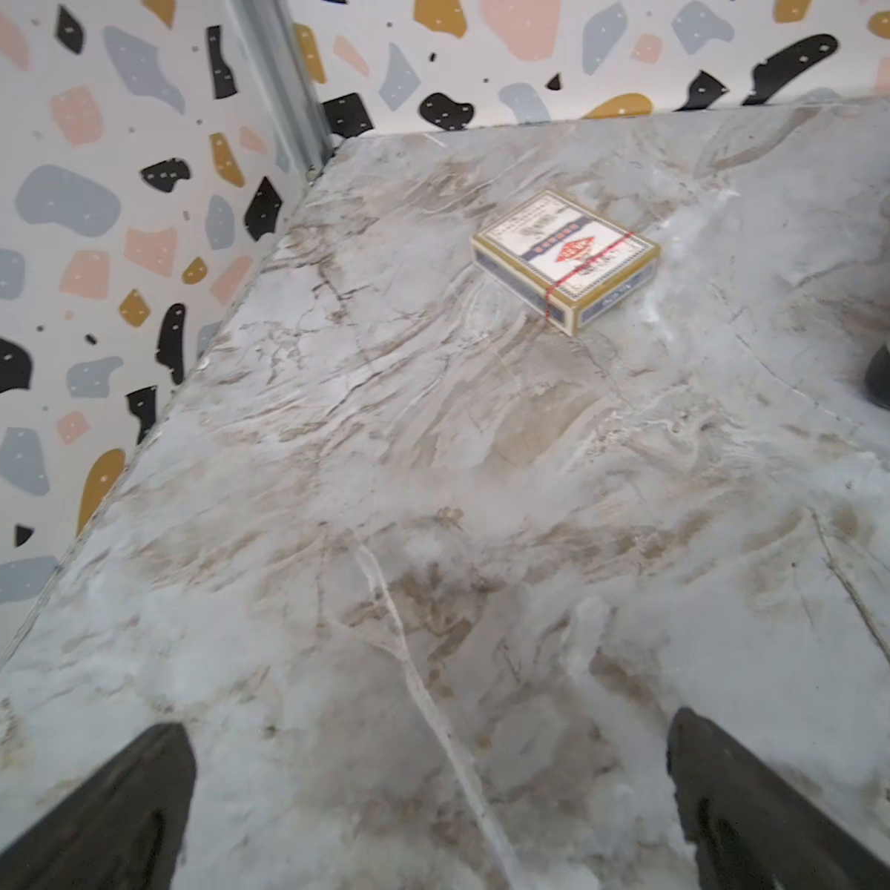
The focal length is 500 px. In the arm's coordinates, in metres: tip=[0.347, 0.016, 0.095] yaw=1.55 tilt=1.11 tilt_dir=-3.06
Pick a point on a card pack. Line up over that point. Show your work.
Card pack: pixel (567, 259)
Spot straight below the gripper: (479, 787)
Gap right in the picture ≈ 0.062 m
Gap up in the picture ≈ 0.217 m
Picture right, in the arm's axes = (cos(yaw), sin(yaw)) = (cos(1.55), sin(1.55)) = (0.021, 1.000)
Picture up, in the arm's axes = (-sin(yaw), cos(yaw)) = (-1.000, 0.021)
Move = gap right · picture right + gap up · picture up = 0.062 · (0.021, 1.000) + 0.217 · (-1.000, 0.021) = (-0.216, 0.067) m
Goal = tip + move = (0.347, 0.016) + (-0.216, 0.067) = (0.131, 0.083) m
Length of the move = √((-0.216)² + 0.067²) = 0.226 m
Lined up already (within 0.02 m)? 0.226 ≥ 0.02, so no
